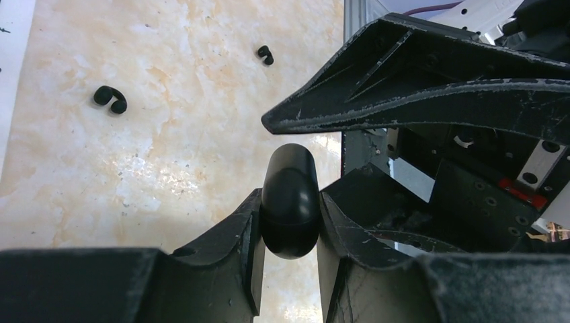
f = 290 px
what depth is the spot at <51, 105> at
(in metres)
approximately 0.233 metres

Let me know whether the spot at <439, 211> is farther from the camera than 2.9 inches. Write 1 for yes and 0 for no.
1

